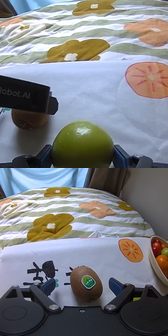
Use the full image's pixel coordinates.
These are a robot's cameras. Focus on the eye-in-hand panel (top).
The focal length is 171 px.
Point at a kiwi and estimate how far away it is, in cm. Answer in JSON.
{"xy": [28, 120], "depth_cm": 18.4}
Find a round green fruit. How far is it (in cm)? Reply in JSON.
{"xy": [82, 150], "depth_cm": 11.3}
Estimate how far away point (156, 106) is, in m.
0.196
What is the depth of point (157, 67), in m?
0.242
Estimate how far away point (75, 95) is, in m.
0.230
